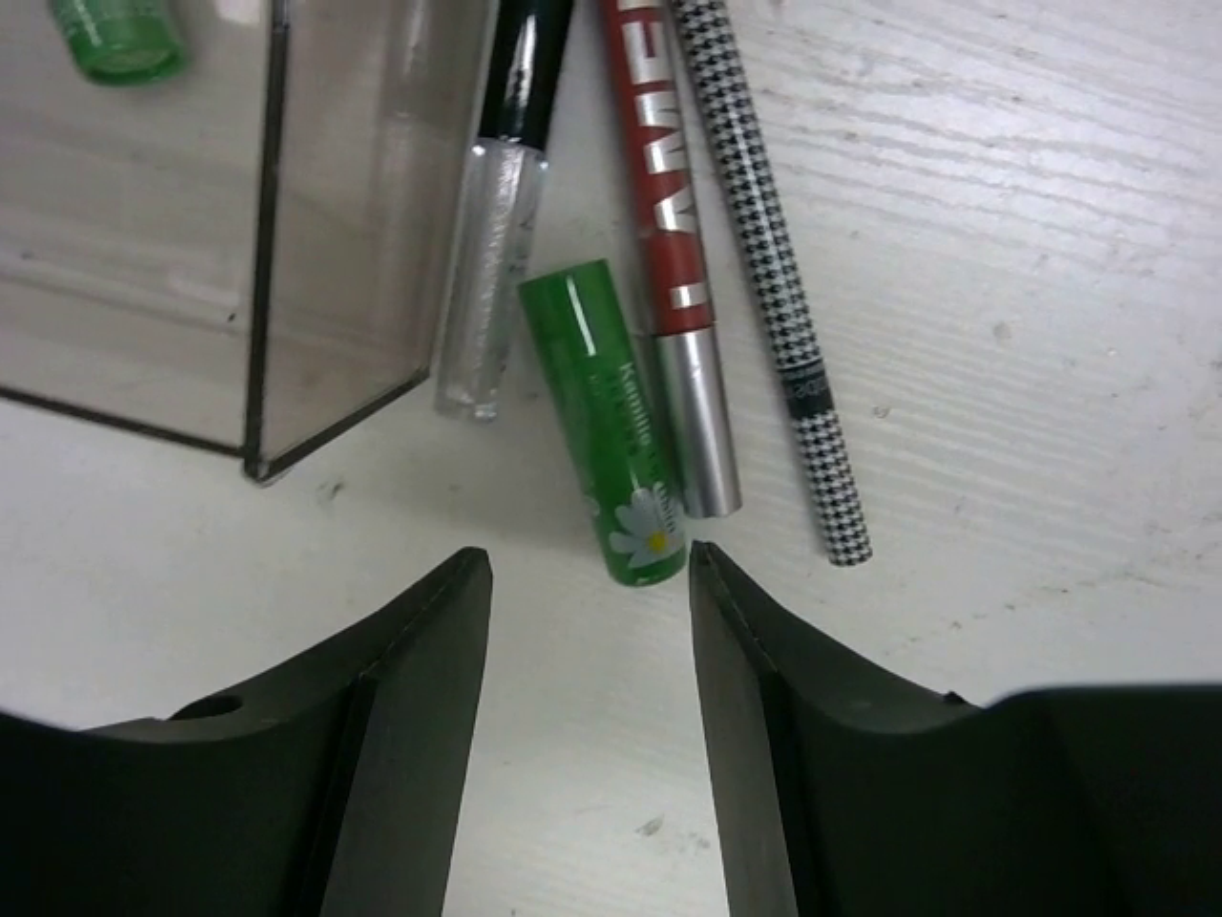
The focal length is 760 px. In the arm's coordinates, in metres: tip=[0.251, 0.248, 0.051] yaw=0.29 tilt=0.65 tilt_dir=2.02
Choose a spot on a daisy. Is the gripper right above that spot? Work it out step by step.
Daisy: pixel (644, 528)
Going straight down, the gripper lands at: (595, 545)
Gap right in the picture ≈ 0.011 m
Gap up in the picture ≈ 0.004 m
Picture right, in the arm's axes = (cos(yaw), sin(yaw)) = (cos(0.29), sin(0.29)) = (0.958, 0.286)
Picture up, in the arm's axes = (-sin(yaw), cos(yaw)) = (-0.286, 0.958)
Move = gap right × picture right + gap up × picture up = 0.011 × (0.958, 0.286) + 0.004 × (-0.286, 0.958) = (0.009, 0.007) m
New position = tip + move = (0.251, 0.248) + (0.009, 0.007) = (0.260, 0.255) m
Length of the move = √(0.009² + 0.007²) = 0.011 m
Lined up (within 0.02 m)? 0.011 < 0.02, so yes
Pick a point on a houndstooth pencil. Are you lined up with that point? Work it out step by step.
Houndstooth pencil: pixel (772, 287)
Going straight down, the gripper lands at: (595, 545)
Gap right in the picture ≈ 0.035 m
Gap up in the picture ≈ 0.052 m
Picture right, in the arm's axes = (cos(yaw), sin(yaw)) = (cos(0.29), sin(0.29)) = (0.958, 0.286)
Picture up, in the arm's axes = (-sin(yaw), cos(yaw)) = (-0.286, 0.958)
Move = gap right × picture right + gap up × picture up = 0.035 × (0.958, 0.286) + 0.052 × (-0.286, 0.958) = (0.019, 0.060) m
New position = tip + move = (0.251, 0.248) + (0.019, 0.060) = (0.270, 0.308) m
Length of the move = √(0.019² + 0.060²) = 0.063 m
Lined up (within 0.02 m)? 0.063 ≥ 0.02, so no
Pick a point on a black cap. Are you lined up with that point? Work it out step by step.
Black cap: pixel (526, 77)
Going straight down, the gripper lands at: (595, 545)
Gap right in the picture ≈ -0.010 m
Gap up in the picture ≈ 0.091 m
Picture right, in the arm's axes = (cos(yaw), sin(yaw)) = (cos(0.29), sin(0.29)) = (0.958, 0.286)
Picture up, in the arm's axes = (-sin(yaw), cos(yaw)) = (-0.286, 0.958)
Move = gap right × picture right + gap up × picture up = -0.010 × (0.958, 0.286) + 0.091 × (-0.286, 0.958) = (-0.036, 0.084) m
New position = tip + move = (0.251, 0.248) + (-0.036, 0.084) = (0.215, 0.332) m
Length of the move = √((-0.036)² + 0.084²) = 0.091 m
Lined up (within 0.02 m)? 0.091 ≥ 0.02, so no
